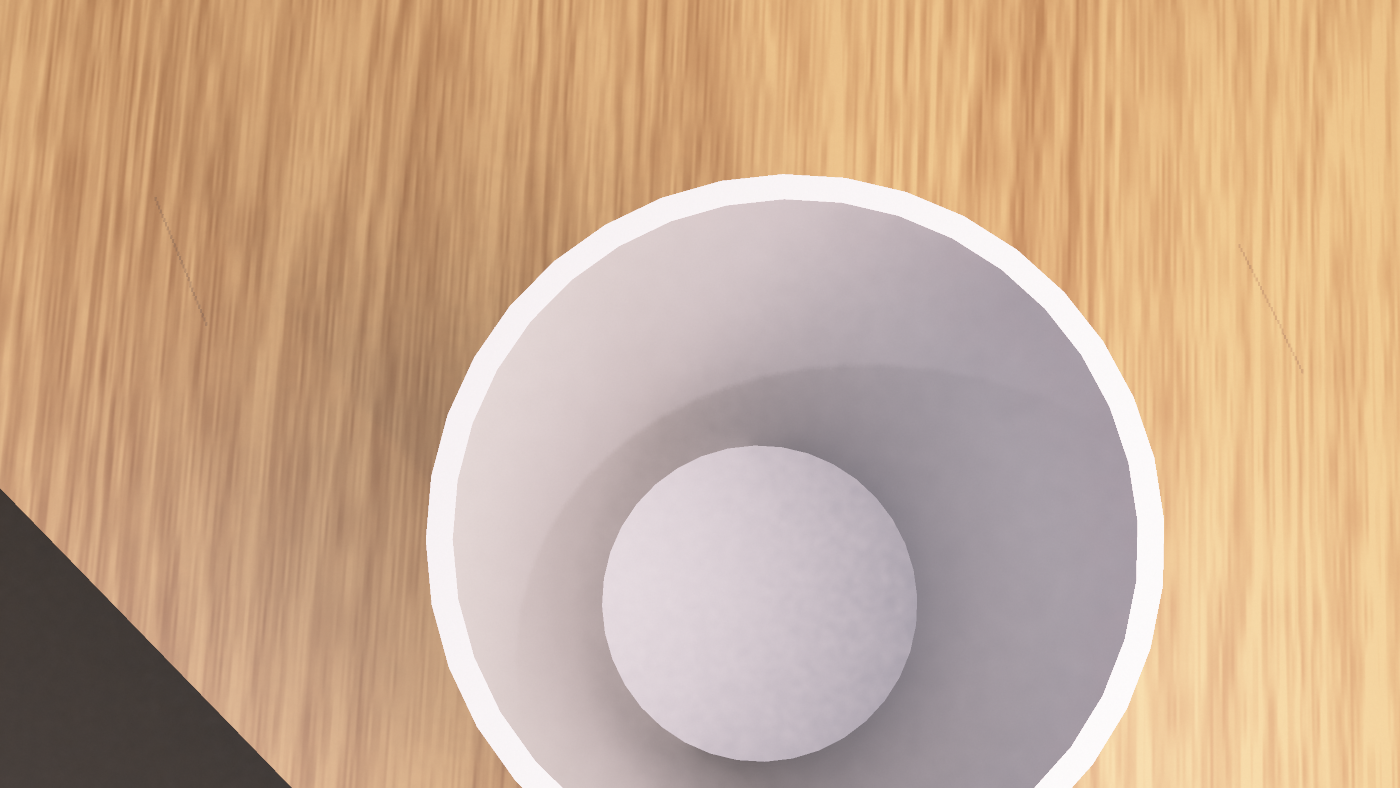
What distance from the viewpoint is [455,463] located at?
22.5 cm

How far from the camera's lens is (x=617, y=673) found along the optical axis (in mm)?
325

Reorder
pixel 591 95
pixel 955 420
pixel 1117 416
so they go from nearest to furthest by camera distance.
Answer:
pixel 1117 416, pixel 955 420, pixel 591 95

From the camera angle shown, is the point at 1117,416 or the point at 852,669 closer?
the point at 1117,416

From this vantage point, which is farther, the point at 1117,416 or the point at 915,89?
the point at 915,89

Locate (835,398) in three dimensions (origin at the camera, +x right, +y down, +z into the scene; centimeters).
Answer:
(2.0, 0.1, 30.1)

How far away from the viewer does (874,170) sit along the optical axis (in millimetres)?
346

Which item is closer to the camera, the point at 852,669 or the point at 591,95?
the point at 852,669

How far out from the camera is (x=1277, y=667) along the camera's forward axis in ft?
1.089

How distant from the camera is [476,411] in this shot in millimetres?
226

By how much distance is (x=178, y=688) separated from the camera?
0.622 ft

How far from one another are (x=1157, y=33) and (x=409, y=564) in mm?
160

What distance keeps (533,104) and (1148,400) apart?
11.8cm

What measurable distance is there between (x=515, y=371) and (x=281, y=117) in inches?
5.24

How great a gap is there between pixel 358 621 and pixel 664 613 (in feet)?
0.168

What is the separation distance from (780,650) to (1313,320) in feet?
0.355

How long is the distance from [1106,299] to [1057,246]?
0.012 m

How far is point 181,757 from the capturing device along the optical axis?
6.48 inches

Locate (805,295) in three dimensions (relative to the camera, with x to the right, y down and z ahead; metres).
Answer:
(0.014, -0.013, 0.261)

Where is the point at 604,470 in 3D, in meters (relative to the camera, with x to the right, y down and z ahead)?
(-0.014, 0.011, 0.299)

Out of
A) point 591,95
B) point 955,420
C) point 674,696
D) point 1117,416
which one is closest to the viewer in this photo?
point 1117,416

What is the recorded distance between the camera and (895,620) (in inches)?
12.94

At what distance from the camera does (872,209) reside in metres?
0.230
